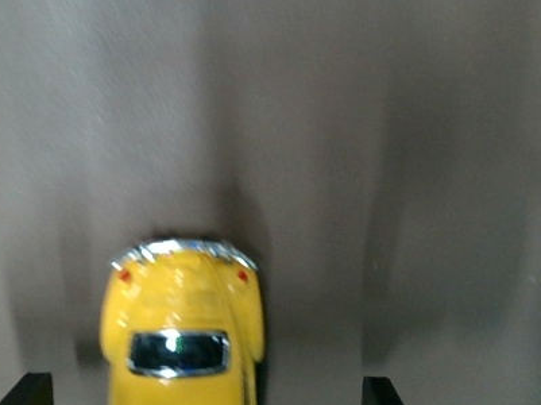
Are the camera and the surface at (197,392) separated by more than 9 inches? No.
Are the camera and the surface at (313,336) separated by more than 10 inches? No.
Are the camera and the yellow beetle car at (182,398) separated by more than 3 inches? Yes.
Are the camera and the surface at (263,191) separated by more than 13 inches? No.
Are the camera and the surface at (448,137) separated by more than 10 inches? No.
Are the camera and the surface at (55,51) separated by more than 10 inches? No.
